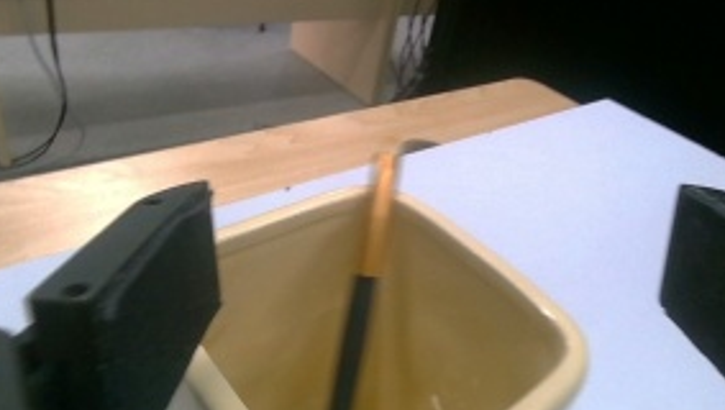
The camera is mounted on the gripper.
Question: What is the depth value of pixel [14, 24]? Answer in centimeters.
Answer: Pixel [14, 24] appears at a camera distance of 129.2 cm.

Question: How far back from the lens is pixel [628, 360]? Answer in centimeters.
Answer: The camera is separated from pixel [628, 360] by 28.3 cm.

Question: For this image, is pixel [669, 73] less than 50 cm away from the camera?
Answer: no

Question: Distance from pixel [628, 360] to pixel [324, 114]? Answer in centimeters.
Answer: The 3D distance between pixel [324, 114] and pixel [628, 360] comes to 176.1 cm.

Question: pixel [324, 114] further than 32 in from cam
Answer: yes

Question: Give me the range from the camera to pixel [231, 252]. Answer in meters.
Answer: Measured from the camera, pixel [231, 252] is 0.142 m away.

